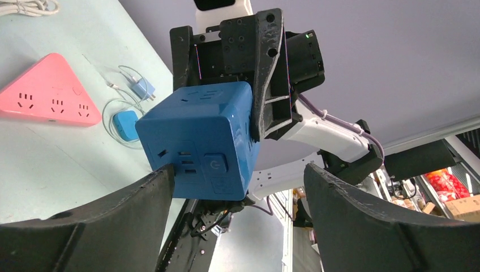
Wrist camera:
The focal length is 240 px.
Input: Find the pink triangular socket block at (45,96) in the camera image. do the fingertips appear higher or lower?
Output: lower
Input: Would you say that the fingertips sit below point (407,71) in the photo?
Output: yes
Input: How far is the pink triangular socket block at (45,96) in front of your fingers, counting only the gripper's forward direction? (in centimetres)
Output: 21.5 cm
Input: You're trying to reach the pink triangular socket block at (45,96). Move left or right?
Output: left
